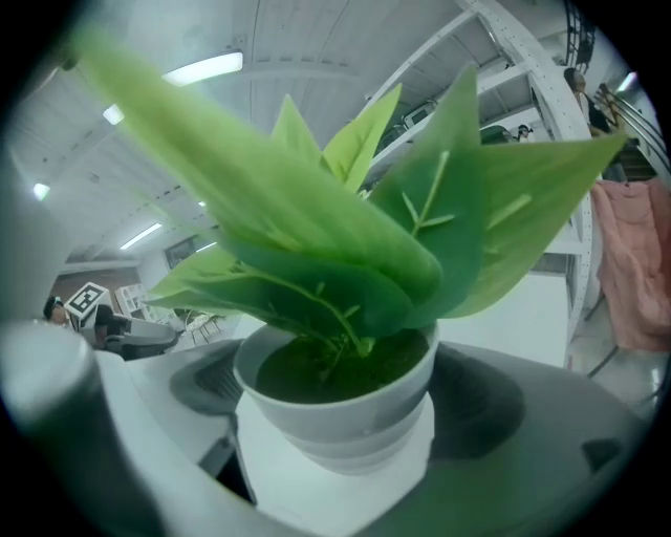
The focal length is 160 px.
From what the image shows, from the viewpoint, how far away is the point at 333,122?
6.841ft

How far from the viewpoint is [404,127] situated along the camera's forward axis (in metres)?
0.914
